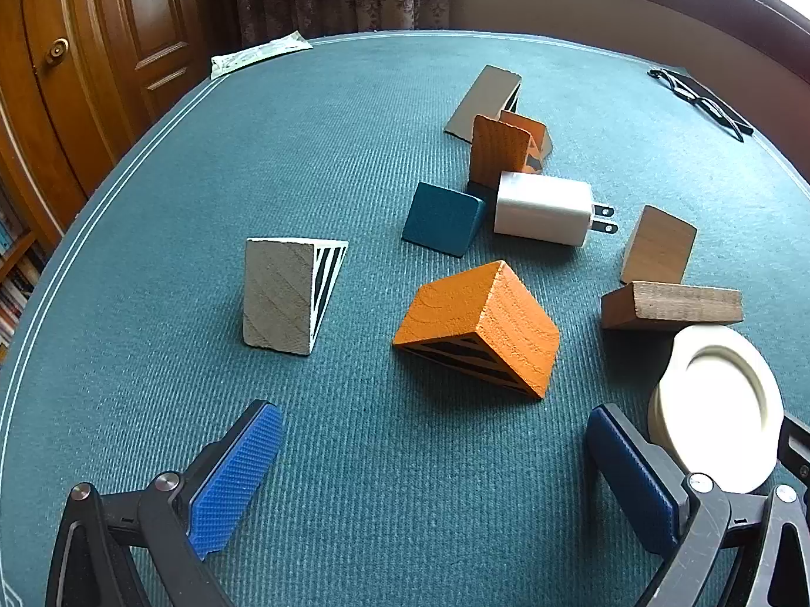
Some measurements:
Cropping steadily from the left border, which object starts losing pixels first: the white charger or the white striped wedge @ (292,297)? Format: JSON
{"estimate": "the white striped wedge"}
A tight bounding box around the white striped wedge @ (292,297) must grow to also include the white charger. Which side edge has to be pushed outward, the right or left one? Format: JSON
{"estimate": "right"}
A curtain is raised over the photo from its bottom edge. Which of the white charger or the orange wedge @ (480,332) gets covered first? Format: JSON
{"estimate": "the orange wedge"}
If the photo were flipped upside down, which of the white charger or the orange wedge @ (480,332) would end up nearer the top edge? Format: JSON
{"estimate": "the orange wedge"}
